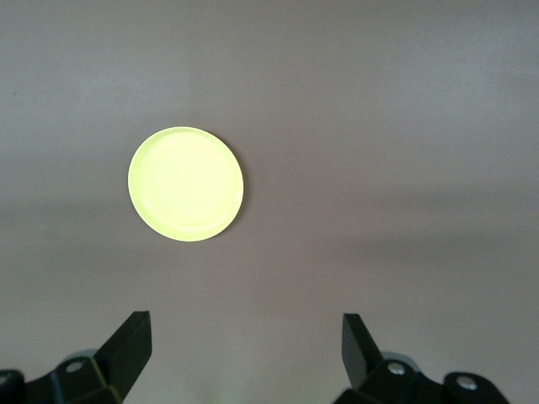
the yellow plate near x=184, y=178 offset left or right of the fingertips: Left: 0.13 m
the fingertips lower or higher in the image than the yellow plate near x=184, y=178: Lower
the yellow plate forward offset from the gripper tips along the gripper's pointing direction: 0.38 m
